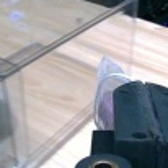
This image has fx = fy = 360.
the box at (13, 7) distance from viewpoint = 17.5 in
the surface at (43, 13) depth estimate = 18.1 in
the surface at (105, 43) camera range = 13.5 in
real distance the surface at (43, 13) to the surface at (18, 23) = 1.3 in
viewer distance to the surface at (137, 149) = 3.2 in
the surface at (131, 22) depth estimate = 14.7 in
the surface at (18, 23) distance from viewpoint = 18.2 in
deeper object, the surface at (54, 142) vs the surface at (142, 145) = the surface at (54, 142)
